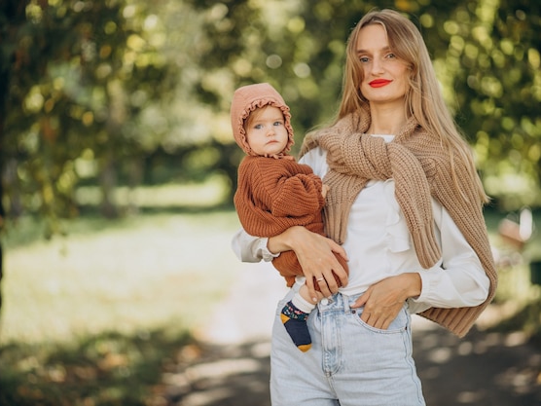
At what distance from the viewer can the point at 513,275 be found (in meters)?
10.1

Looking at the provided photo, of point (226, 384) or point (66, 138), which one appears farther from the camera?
point (226, 384)

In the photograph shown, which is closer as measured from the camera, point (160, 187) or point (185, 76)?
point (185, 76)

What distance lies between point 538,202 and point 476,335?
643 inches

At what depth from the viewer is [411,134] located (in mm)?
2690

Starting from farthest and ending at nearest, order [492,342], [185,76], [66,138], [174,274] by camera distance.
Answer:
[185,76] > [174,274] > [492,342] > [66,138]

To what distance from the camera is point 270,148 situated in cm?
261

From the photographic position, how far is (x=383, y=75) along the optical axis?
273 cm

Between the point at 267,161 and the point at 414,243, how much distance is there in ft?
1.84

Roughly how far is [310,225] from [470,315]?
67 centimetres

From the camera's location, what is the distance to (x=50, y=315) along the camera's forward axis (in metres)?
8.70

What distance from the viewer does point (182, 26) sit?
11626 millimetres

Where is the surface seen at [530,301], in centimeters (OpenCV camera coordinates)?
(296, 112, 865)

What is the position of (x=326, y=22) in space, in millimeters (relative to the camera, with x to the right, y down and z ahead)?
(649, -2088, 8855)

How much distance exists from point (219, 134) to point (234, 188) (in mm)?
6136

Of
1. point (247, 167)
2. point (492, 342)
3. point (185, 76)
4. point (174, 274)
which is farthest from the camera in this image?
point (185, 76)

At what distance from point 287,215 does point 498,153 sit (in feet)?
17.1

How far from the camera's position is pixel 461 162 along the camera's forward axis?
2.59 meters

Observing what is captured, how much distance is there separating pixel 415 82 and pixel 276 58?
5.32m

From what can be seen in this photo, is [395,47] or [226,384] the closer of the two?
[395,47]

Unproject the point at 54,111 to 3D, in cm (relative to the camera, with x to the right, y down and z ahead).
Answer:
(-140, -59, 497)

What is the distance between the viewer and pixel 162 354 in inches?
292

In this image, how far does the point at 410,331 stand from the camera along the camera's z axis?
263 cm
